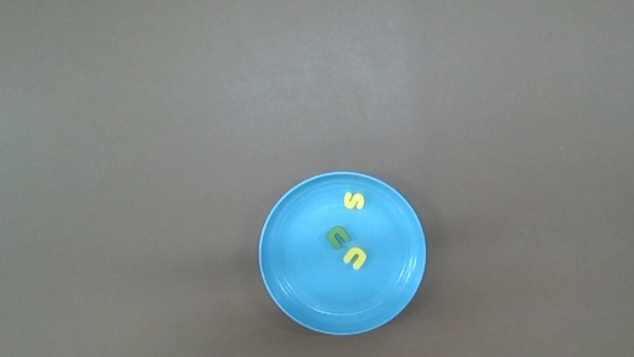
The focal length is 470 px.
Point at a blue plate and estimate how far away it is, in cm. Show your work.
Location: (343, 241)
Edge pixels: (259, 253), (425, 253)
Span in the image = 425 - 259 = 166 px
True span ≈ 19.6 cm
Depth = focal length · true span / span in the image = 470 · 19.6 / 166 = 55.5 cm
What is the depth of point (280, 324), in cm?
59.8
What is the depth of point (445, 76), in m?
0.546
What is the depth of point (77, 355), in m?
0.599
